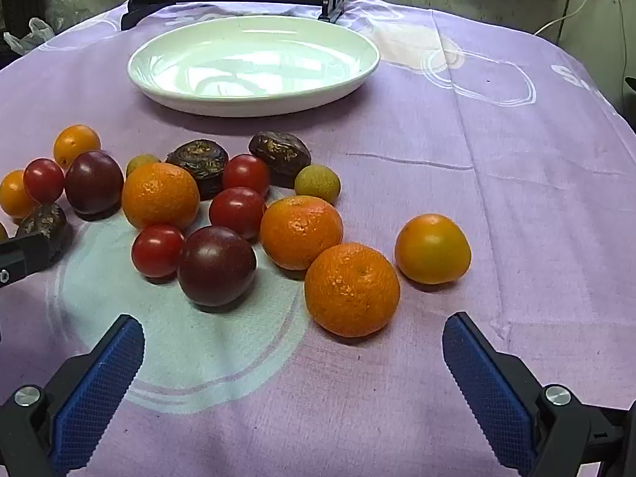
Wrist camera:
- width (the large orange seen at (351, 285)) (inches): 1.7
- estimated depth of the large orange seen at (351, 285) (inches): 6.1
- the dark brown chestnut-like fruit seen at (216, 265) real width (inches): 1.4
